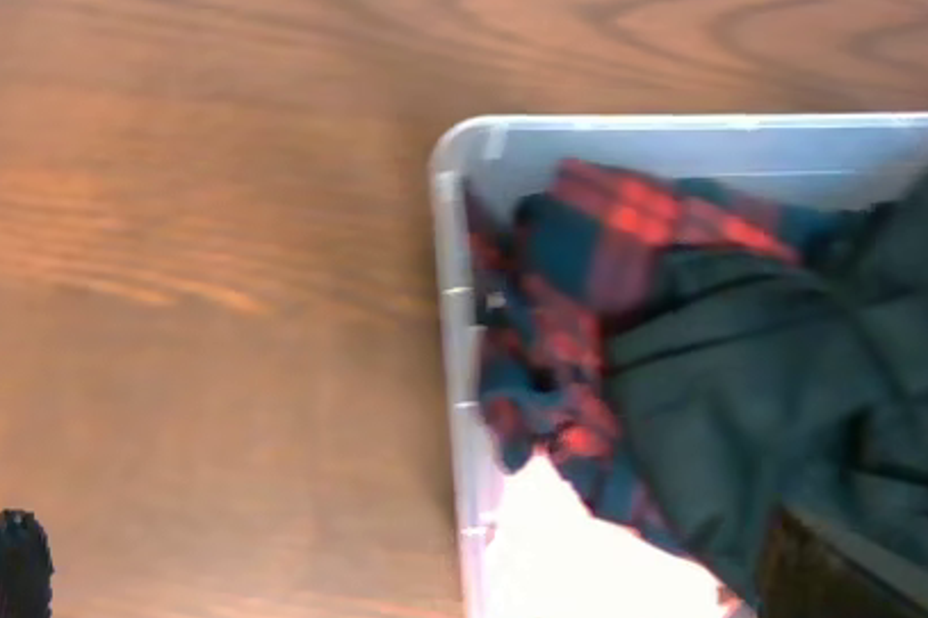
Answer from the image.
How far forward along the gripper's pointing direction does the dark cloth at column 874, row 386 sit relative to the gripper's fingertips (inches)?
7.7 inches.

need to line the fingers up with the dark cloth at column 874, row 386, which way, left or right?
Right.

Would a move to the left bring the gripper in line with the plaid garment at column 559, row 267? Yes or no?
No.

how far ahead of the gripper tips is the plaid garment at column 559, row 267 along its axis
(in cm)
24.4 centimetres.

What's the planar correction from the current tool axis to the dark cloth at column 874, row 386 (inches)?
8.3 inches right / 4.2 inches down.

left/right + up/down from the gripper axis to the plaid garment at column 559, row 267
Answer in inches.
3.2 inches right / 2.9 inches down.

